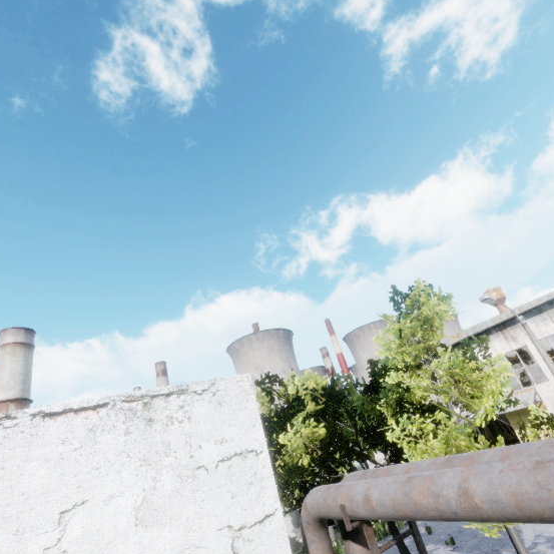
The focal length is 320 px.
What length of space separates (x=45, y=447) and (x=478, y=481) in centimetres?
628

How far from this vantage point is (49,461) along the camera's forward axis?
5.12 m

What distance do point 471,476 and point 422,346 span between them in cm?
537

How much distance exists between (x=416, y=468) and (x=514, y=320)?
2216 cm

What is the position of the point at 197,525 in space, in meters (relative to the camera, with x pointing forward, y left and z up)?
(5.35, 1.34, -4.30)

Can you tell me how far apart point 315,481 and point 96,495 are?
6661 mm

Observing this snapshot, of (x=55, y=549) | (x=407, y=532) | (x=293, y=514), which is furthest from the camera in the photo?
(x=293, y=514)

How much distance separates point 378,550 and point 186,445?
380cm

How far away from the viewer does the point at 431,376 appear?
10431 mm

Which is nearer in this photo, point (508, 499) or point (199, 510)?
point (508, 499)

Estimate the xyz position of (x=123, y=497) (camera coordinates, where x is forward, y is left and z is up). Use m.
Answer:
(5.20, 2.49, -3.65)

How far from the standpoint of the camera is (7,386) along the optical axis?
58877mm

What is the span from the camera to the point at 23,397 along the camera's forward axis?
5948cm

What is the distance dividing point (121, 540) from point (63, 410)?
2.29m

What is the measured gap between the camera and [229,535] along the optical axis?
214 inches

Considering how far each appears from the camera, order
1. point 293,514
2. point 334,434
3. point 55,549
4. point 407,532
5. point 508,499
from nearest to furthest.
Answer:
point 508,499
point 55,549
point 407,532
point 334,434
point 293,514

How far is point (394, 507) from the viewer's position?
4410 millimetres

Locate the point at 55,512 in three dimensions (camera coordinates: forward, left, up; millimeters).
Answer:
(4808, 3310, -3575)

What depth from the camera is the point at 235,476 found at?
5998mm

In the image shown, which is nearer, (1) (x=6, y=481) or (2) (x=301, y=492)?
(1) (x=6, y=481)

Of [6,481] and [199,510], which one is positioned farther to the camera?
[199,510]

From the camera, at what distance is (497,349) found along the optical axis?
75.0 feet

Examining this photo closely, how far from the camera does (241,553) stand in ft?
17.6
